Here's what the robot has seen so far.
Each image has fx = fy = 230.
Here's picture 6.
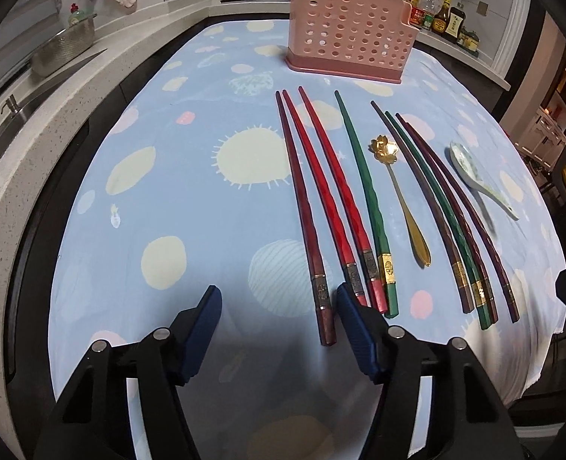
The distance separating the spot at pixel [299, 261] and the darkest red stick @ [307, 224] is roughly 0.025 m.
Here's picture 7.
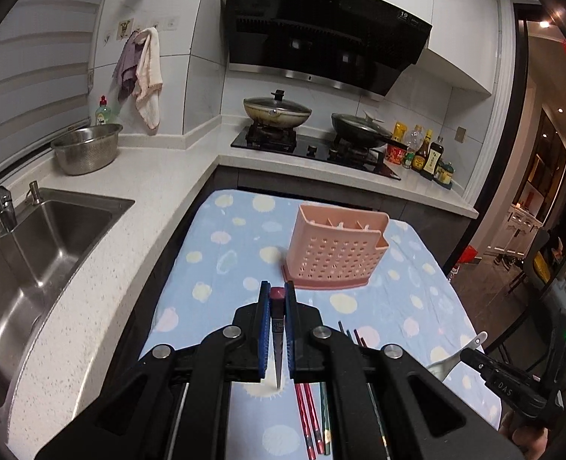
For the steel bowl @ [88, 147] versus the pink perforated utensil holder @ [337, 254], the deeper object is the steel bowl.
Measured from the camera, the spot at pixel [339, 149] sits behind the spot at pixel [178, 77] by 0.481 m.
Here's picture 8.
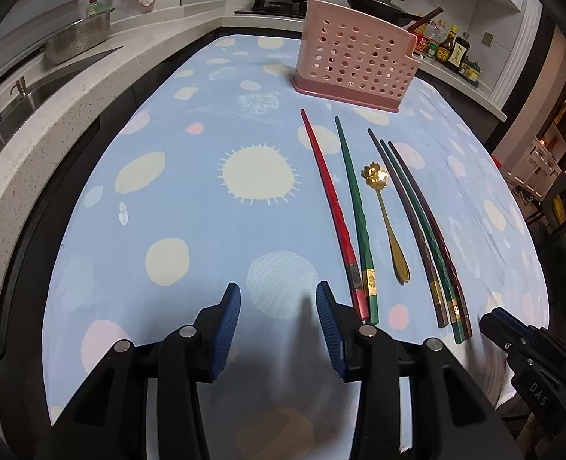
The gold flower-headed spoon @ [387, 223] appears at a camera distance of 0.186 m.
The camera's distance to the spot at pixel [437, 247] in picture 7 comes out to 1.061 m.
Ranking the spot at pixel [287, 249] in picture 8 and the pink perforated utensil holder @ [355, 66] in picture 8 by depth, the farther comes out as the pink perforated utensil holder @ [355, 66] in picture 8.
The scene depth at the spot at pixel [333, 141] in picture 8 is 0.231 m.
